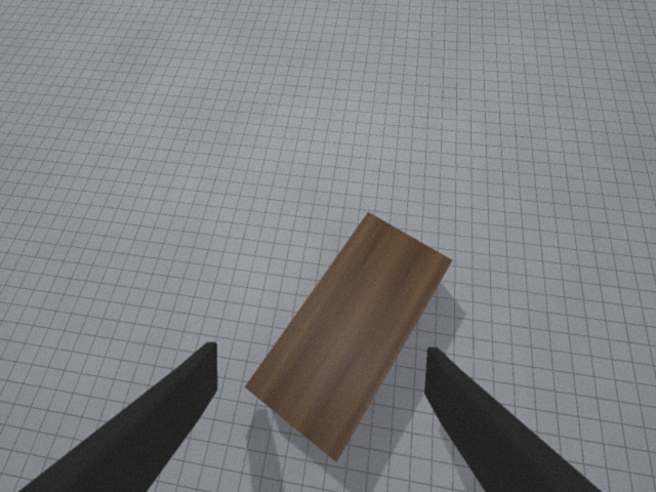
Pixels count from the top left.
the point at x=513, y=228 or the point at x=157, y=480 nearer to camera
The point at x=157, y=480, by the look of it.

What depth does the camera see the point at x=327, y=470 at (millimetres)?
It's about 127mm away.

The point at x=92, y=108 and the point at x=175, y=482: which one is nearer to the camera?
Looks like the point at x=175, y=482.

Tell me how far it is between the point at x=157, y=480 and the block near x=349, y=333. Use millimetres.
Roughly 101mm.

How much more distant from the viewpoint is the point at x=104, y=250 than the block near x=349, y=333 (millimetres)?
Roughly 45mm.

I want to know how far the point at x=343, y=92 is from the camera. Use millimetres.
200mm from the camera.

